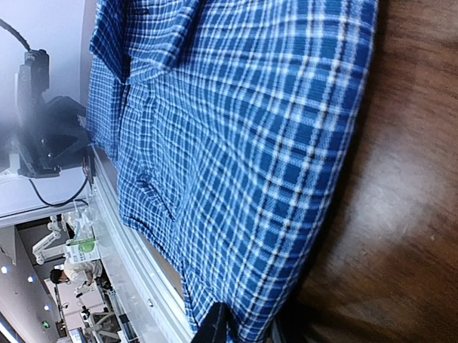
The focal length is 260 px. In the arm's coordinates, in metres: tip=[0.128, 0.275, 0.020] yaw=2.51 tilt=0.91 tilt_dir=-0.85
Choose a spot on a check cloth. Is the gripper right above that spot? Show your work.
Check cloth: at (223, 101)
Spot straight below the gripper: (247, 315)
Error right in the image ≈ -0.008 m
Error up in the image ≈ 0.081 m
Image right, in the arm's axes = (cos(yaw), sin(yaw)) = (cos(2.51), sin(2.51)) = (-0.807, 0.590)
Image up, in the arm's axes = (-sin(yaw), cos(yaw)) = (-0.590, -0.807)
Move = error right * image right + error up * image up = -0.008 * (-0.807, 0.590) + 0.081 * (-0.590, -0.807) = (-0.041, -0.070) m
Target = tip + move = (0.128, 0.275) + (-0.041, -0.070) = (0.087, 0.205) m
Length of the move = sqrt((-0.041)^2 + (-0.070)^2) = 0.081 m
Lined up (within 0.02 m)? 0.081 >= 0.02, so no
